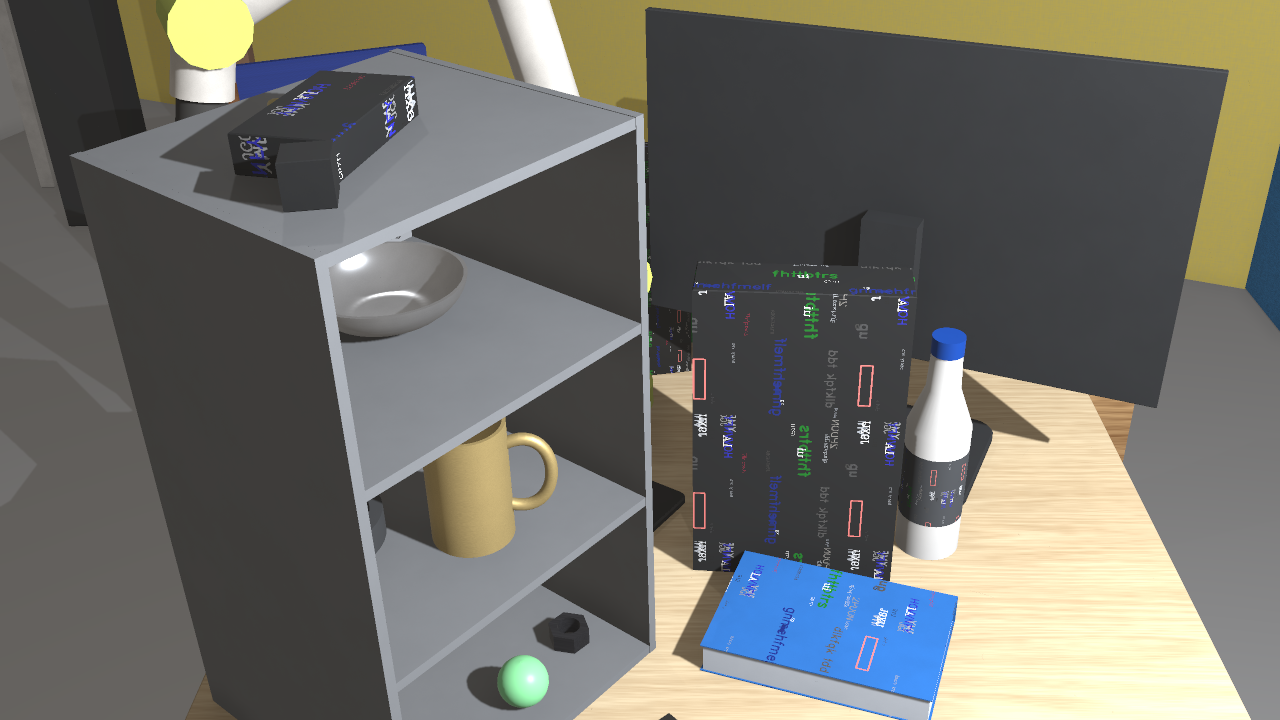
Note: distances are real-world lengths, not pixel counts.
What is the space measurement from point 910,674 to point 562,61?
2.131 ft

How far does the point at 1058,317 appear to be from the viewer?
1.242 metres

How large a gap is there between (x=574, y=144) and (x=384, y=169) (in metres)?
0.125

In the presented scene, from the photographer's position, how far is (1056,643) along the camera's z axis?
3.756 feet

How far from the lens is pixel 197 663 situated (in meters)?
2.343

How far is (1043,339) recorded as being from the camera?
125.9cm

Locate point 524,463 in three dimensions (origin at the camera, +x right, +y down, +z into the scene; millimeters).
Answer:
(-98, 88, 1105)

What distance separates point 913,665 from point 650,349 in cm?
56.5

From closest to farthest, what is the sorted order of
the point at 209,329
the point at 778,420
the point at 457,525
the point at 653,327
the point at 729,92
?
the point at 209,329, the point at 457,525, the point at 778,420, the point at 729,92, the point at 653,327

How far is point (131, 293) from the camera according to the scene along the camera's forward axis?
0.882m

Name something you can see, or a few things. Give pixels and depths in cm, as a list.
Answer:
- bowl (396, 288): 102.4 cm
- mug (481, 492): 97.0 cm

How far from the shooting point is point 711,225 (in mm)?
1363

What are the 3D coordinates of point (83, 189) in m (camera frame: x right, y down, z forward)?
(-0.370, -0.114, 0.863)

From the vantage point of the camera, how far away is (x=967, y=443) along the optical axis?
1190mm

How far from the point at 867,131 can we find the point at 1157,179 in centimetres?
26.4

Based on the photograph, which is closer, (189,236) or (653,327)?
(189,236)

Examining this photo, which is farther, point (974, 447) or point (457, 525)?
point (974, 447)

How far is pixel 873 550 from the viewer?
120.4 centimetres
